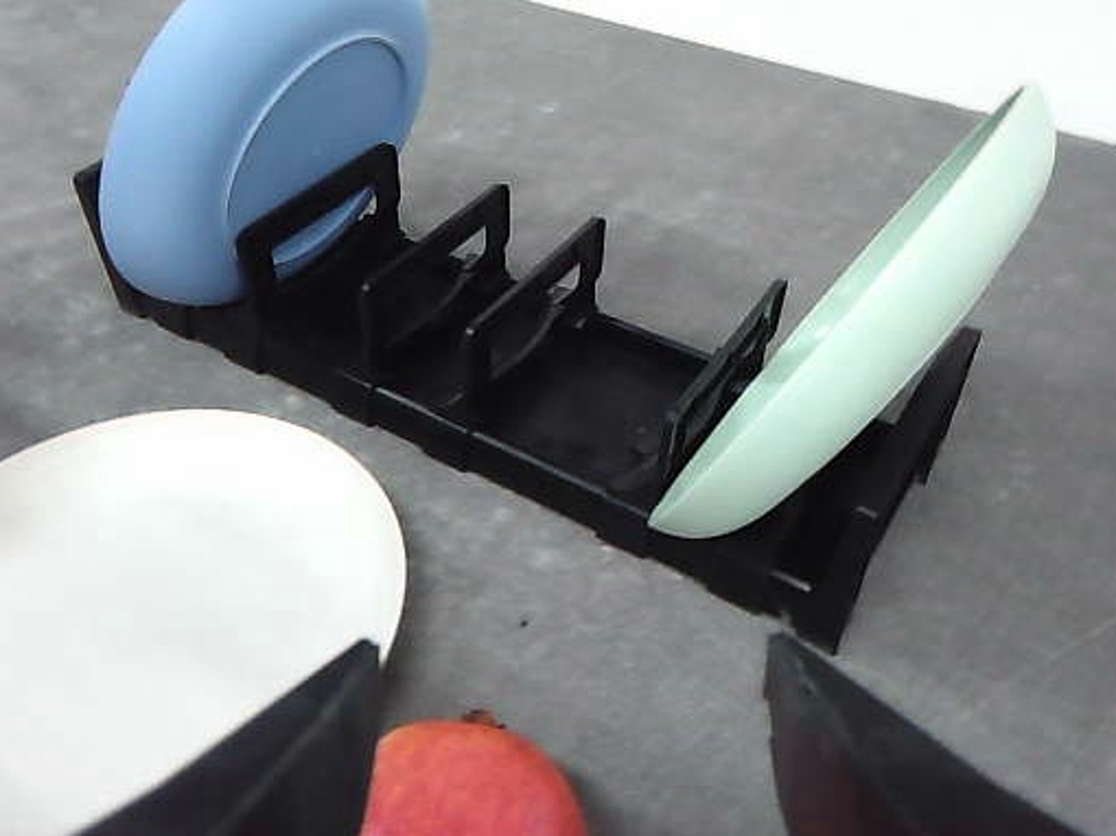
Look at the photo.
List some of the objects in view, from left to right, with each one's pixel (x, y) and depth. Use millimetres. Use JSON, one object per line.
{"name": "black dish rack", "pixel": [524, 384], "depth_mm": 467}
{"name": "light green plate", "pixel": [913, 285], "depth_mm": 265}

